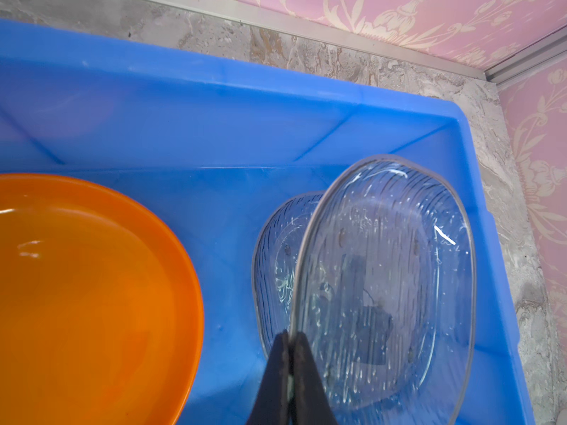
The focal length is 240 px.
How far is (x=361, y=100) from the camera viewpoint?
0.415 feet

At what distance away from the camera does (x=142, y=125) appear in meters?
0.112

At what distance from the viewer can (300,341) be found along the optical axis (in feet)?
0.279

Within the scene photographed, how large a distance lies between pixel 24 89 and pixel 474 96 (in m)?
0.528

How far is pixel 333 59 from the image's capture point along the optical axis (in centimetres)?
25.9

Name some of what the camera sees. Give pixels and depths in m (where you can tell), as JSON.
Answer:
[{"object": "plastic bin", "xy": [175, 121], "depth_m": 0.113}, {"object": "orange plate", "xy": [65, 294], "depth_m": 0.125}, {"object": "clear glass plate", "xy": [385, 280]}]

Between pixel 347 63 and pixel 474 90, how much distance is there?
0.279m

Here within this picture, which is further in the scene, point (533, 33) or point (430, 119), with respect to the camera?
point (533, 33)

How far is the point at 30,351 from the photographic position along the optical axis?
117mm

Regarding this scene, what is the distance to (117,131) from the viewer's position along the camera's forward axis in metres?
0.114

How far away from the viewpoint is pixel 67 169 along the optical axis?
142 mm

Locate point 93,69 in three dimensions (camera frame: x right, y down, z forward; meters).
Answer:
(-0.061, -0.043, 0.078)

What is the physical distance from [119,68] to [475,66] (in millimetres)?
596

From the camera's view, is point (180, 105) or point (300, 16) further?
point (300, 16)

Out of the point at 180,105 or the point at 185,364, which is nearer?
the point at 180,105

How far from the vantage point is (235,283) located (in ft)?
0.581

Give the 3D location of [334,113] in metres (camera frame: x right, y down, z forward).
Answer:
(0.029, -0.052, 0.131)

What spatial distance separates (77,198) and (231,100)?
9.3cm
